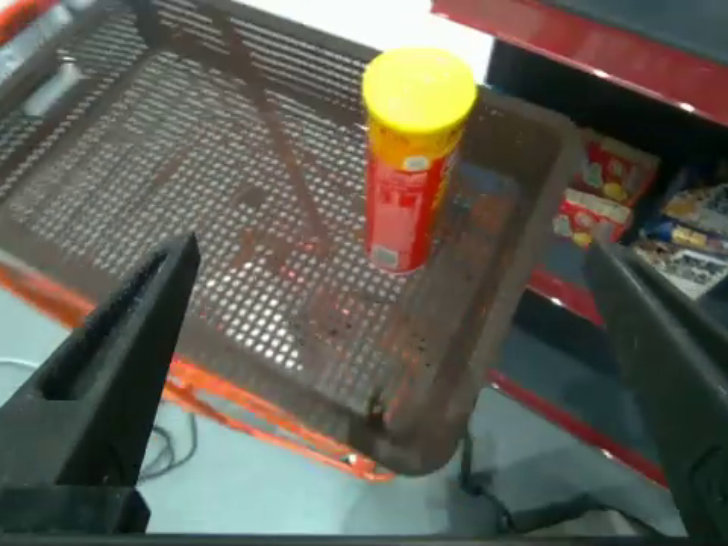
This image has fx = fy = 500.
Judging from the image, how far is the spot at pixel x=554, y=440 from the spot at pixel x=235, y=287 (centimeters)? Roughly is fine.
My estimate is 90 cm.

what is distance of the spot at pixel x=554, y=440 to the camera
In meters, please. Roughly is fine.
I'd say 1.12 m.

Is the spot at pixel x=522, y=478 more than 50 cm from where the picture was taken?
Yes

